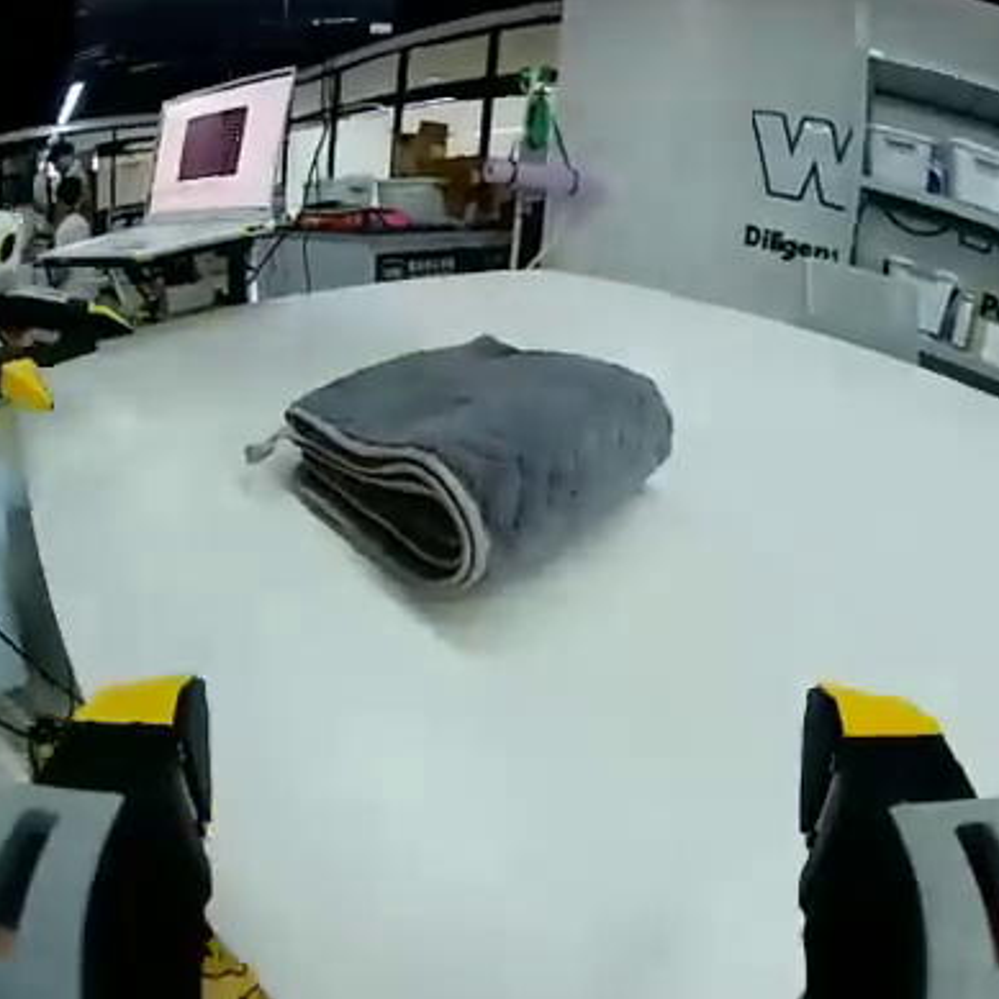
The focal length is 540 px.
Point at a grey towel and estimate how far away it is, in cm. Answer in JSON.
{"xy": [463, 458], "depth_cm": 21.9}
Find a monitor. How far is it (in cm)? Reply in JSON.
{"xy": [217, 157], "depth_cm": 69.2}
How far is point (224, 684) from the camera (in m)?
0.173
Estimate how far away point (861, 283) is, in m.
1.297
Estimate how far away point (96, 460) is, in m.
0.306
